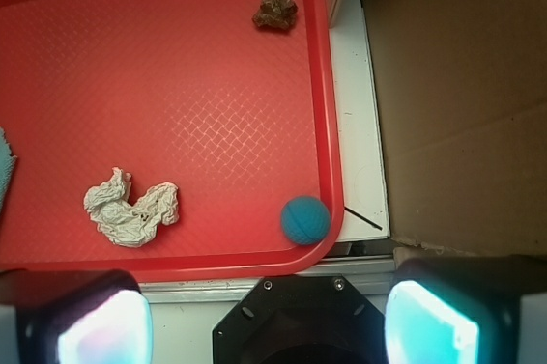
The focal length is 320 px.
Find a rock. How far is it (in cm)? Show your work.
Position in the image: (275, 10)
Edges: (260, 5), (295, 23)
Size in the image = √((295 - 260)² + (23 - 5)²) = 39 px
Actual size ≈ 3.7 cm
Depth = focal length · actual size / size in the image = 320 · 3.7 / 39 = 30.4 cm
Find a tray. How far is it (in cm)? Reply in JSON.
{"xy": [318, 111], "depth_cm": 29.1}
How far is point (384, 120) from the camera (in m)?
0.29
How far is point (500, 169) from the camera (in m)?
0.15
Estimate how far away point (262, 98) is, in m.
0.30
